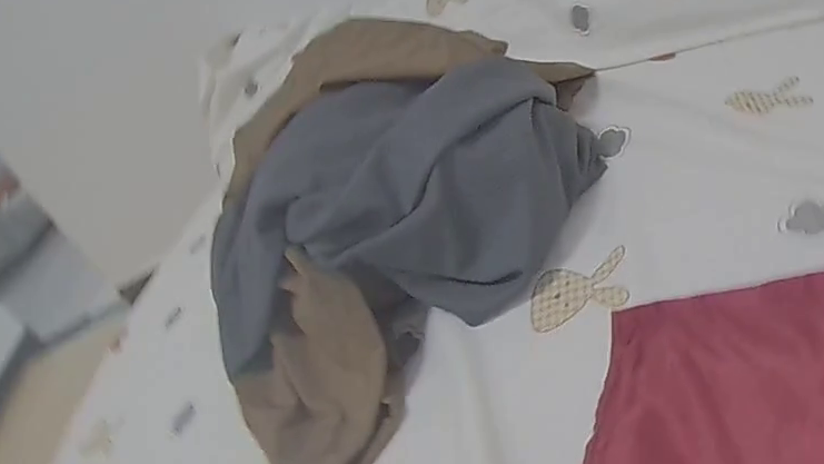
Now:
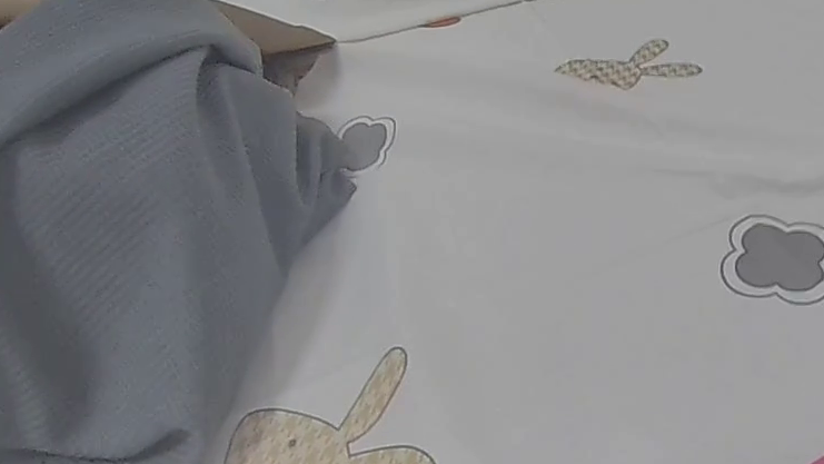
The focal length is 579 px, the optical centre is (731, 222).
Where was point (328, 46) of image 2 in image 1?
[591, 75]
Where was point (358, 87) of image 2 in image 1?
[609, 104]
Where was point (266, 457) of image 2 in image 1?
[554, 288]
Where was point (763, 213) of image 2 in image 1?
[810, 194]
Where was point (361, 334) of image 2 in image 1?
[605, 240]
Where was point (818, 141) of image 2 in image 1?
out of view
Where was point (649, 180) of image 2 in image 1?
[758, 172]
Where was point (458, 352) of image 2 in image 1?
[648, 250]
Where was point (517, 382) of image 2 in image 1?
[671, 264]
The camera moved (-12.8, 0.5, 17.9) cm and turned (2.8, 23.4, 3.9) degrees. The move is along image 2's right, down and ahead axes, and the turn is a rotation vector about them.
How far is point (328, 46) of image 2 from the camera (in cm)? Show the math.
Same point in image 1: (591, 75)
Lens distortion: too large to triangulate
Depth by eye ~ 34.8 cm
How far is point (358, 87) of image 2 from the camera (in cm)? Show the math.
Same point in image 1: (609, 104)
Lens distortion: too large to triangulate
Depth by eye ~ 32.0 cm
